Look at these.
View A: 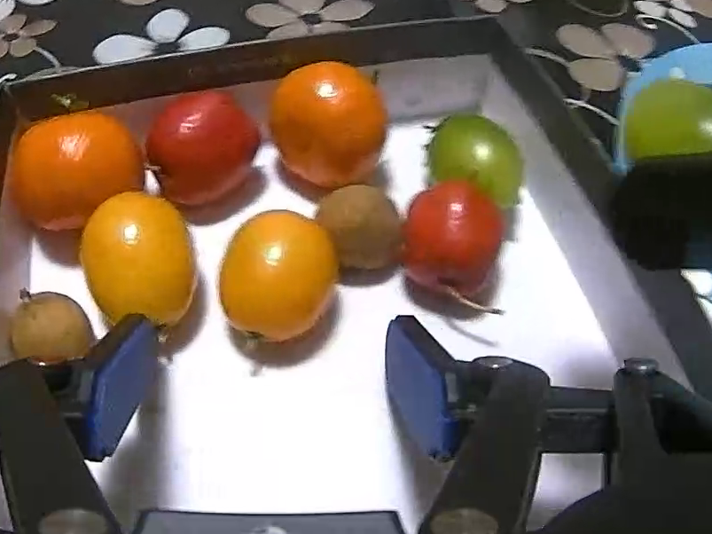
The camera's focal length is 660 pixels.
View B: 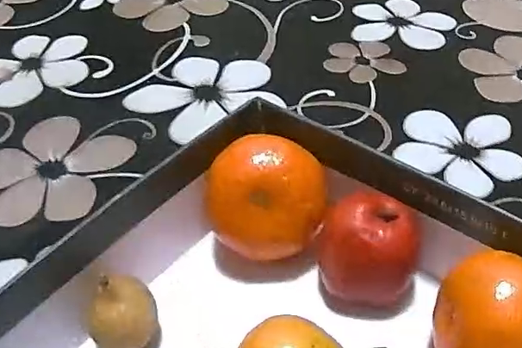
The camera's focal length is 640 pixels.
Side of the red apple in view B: right.
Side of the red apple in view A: left.
